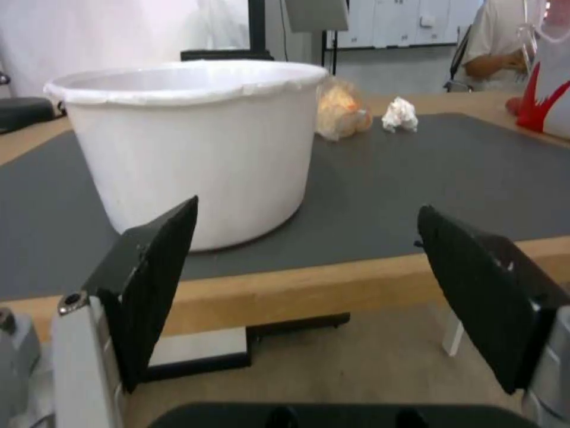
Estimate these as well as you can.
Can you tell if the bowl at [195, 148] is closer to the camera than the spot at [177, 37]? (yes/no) yes
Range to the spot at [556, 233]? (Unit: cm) 24.7
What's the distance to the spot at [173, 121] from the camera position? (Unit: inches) 6.8
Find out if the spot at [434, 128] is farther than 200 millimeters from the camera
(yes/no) yes
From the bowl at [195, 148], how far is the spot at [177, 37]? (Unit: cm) 65.9
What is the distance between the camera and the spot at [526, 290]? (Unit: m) 0.075
